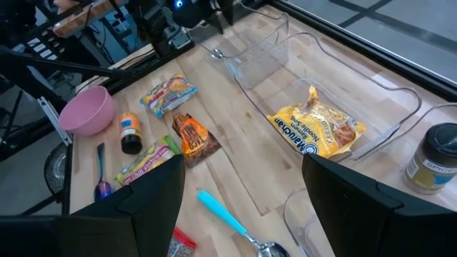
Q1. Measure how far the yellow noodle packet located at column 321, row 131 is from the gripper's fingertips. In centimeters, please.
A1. 29.4 centimeters

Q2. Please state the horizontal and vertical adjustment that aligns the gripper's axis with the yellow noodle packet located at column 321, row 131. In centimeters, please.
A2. right: 13.8 centimeters, down: 8.0 centimeters

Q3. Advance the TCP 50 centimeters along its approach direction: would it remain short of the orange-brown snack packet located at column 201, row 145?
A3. nope

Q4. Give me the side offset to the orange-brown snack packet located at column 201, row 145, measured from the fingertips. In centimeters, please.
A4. left: 6.6 centimeters

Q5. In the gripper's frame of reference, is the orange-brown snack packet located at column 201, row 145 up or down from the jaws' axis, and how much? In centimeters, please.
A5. down: 15.1 centimeters

